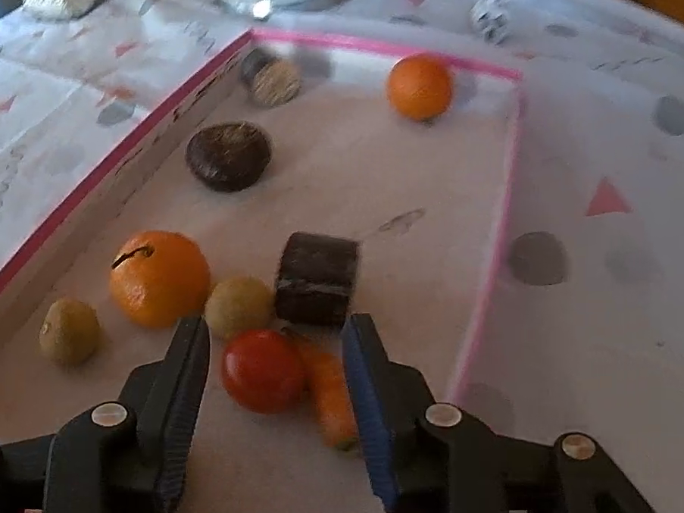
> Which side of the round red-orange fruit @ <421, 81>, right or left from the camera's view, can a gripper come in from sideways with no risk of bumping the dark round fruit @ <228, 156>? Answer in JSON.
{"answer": "right"}
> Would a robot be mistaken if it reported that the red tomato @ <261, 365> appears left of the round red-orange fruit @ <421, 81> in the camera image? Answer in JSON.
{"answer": "no"}
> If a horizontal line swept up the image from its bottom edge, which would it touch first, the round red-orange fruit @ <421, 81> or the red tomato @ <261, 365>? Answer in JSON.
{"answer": "the red tomato"}
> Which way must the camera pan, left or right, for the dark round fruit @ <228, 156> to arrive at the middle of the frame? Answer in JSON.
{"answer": "left"}
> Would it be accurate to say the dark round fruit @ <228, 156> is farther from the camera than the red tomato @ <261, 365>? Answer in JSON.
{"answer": "yes"}
